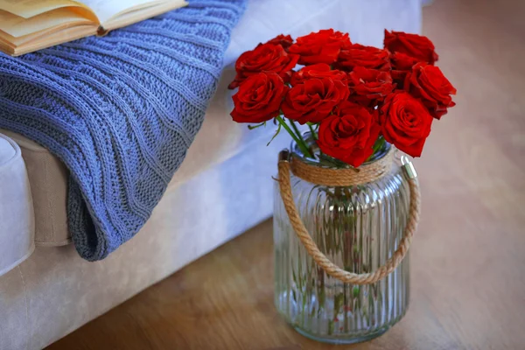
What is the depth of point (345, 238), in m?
1.259
